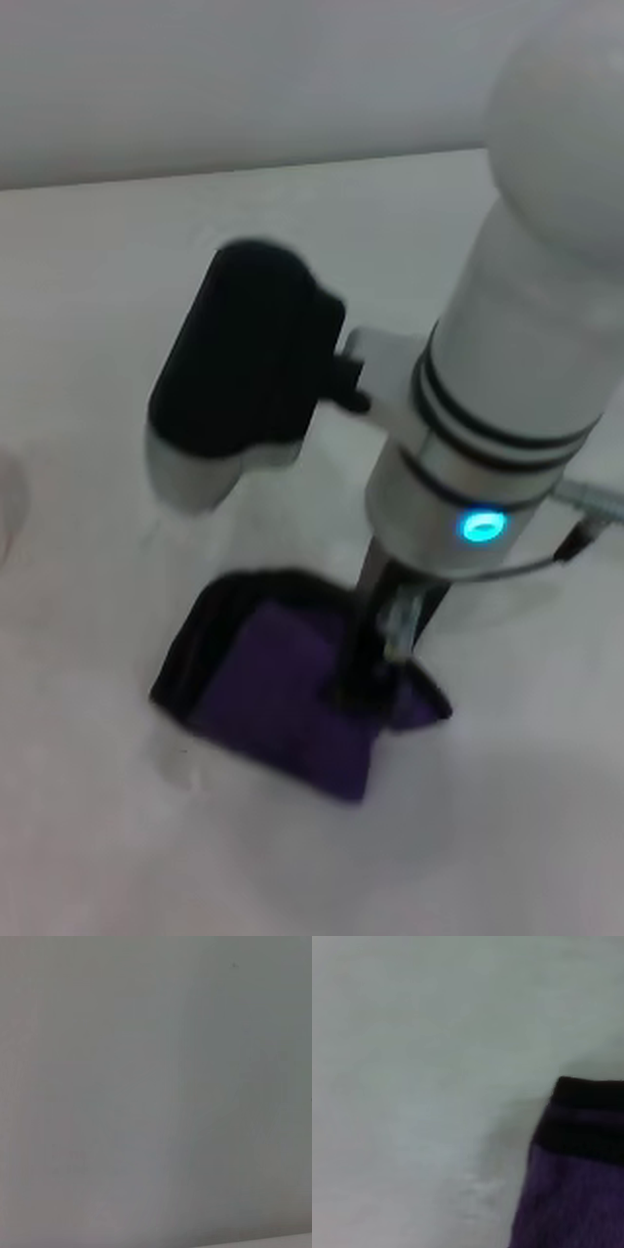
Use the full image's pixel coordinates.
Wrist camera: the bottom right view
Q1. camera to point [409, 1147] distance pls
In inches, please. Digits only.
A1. 8.0

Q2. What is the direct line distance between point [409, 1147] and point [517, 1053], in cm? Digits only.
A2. 4.4

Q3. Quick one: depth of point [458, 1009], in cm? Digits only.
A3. 21.0

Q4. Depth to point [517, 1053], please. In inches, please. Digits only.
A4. 8.1

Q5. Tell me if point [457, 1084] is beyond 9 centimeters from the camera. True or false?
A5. True.

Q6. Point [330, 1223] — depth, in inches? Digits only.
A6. 8.0

